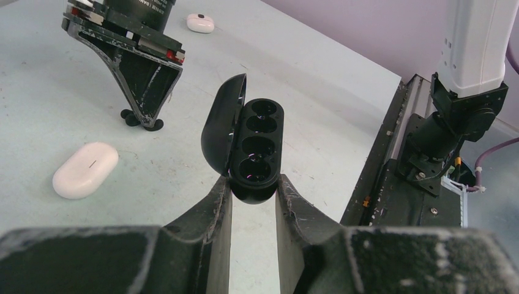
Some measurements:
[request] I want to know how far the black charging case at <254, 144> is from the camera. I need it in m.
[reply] 0.135 metres
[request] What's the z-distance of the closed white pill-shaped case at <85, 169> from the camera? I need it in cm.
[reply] 25.1 centimetres
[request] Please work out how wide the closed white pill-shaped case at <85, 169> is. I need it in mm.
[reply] 41 millimetres
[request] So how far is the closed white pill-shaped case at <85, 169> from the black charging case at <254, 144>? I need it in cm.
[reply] 20.3 centimetres
